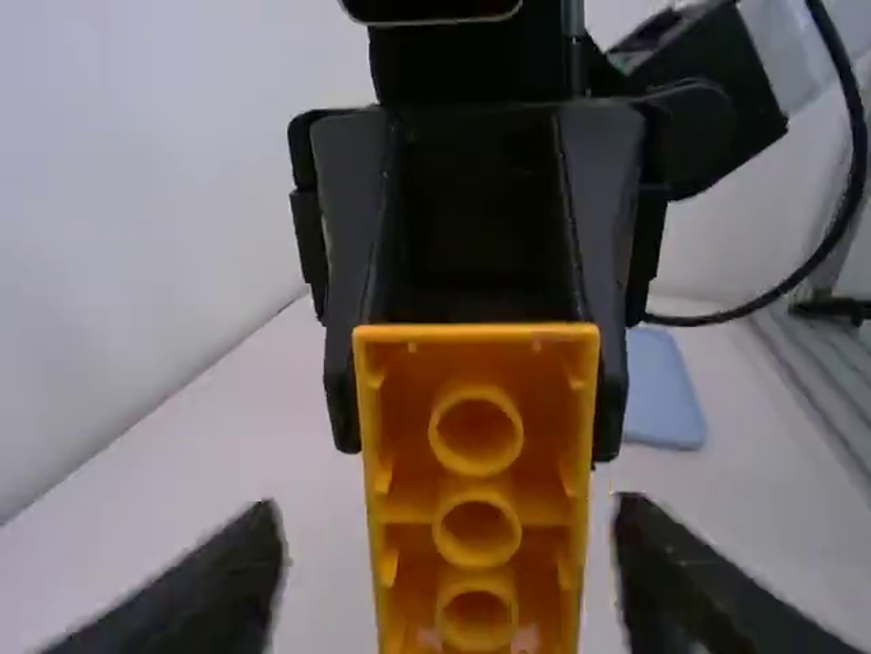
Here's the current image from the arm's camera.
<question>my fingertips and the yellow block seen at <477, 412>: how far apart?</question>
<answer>29 mm</answer>
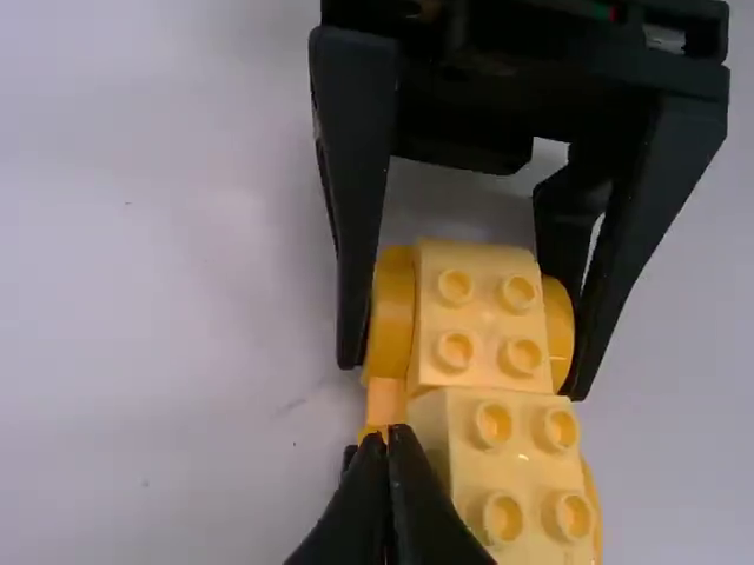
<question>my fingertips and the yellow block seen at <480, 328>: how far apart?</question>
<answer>36 mm</answer>
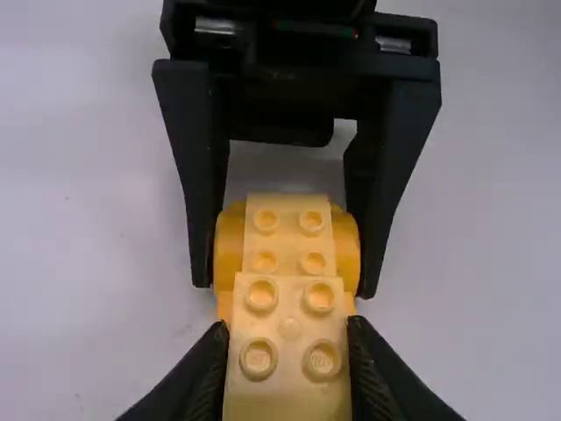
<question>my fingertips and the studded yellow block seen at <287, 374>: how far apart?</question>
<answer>12 mm</answer>
